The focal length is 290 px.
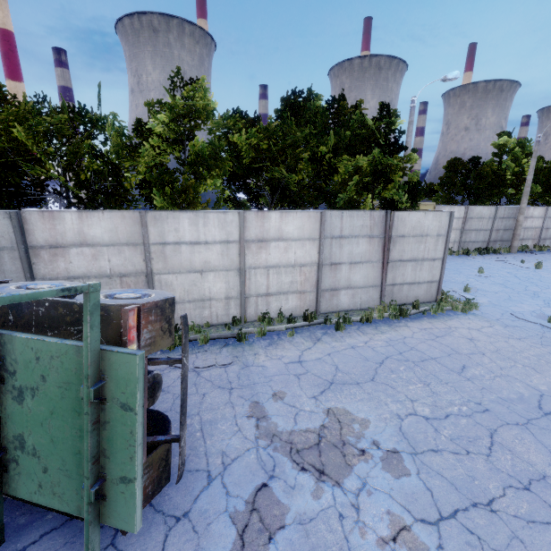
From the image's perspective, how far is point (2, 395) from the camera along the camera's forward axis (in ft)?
11.2

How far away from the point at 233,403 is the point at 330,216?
6757 millimetres

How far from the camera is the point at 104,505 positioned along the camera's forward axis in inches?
126

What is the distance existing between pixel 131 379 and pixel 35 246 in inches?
271

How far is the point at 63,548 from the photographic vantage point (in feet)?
11.7

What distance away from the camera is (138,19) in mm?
65477

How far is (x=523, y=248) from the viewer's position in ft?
80.0

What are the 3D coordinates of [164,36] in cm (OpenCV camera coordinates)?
(-2612, -5617, 6700)

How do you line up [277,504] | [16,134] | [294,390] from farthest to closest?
[16,134] → [294,390] → [277,504]

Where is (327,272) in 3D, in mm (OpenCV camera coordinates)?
(1896, -115, 10327)

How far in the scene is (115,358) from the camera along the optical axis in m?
3.00

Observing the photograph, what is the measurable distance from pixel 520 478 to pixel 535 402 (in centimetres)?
250

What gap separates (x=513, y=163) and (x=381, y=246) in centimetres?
2589

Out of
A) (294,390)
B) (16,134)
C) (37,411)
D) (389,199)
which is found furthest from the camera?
(389,199)

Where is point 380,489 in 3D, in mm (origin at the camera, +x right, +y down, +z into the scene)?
(1569, 3195, 4280)

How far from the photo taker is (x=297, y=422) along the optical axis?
5.53 metres

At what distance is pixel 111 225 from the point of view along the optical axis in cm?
792

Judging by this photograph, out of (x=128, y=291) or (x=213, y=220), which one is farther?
(x=213, y=220)

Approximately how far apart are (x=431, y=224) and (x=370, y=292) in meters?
3.51

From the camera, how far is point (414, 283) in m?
11.4

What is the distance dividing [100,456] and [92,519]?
0.65 meters

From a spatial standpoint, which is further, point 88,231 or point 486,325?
point 486,325

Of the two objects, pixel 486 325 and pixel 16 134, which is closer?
pixel 16 134
